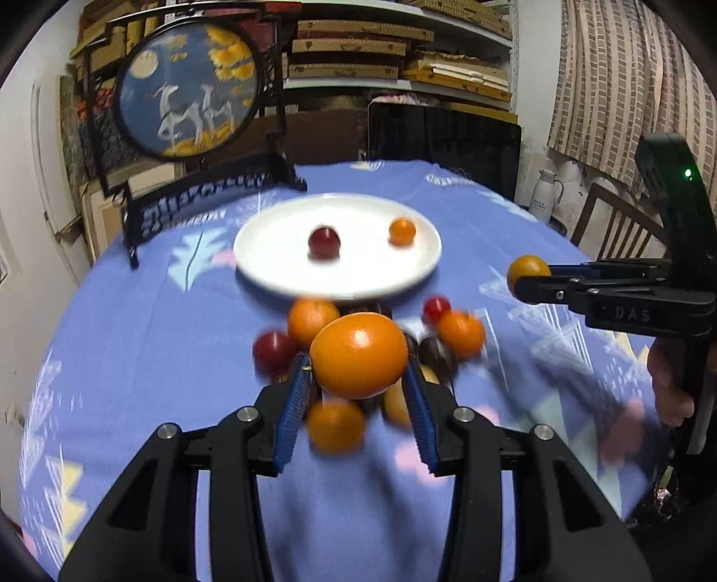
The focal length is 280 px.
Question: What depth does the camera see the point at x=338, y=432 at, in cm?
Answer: Approx. 15.1 centimeters

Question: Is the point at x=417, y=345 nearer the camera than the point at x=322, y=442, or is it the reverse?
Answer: The point at x=322, y=442

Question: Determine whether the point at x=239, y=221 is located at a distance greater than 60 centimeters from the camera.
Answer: Nope

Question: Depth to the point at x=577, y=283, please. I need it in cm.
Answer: Approx. 12.1 centimeters

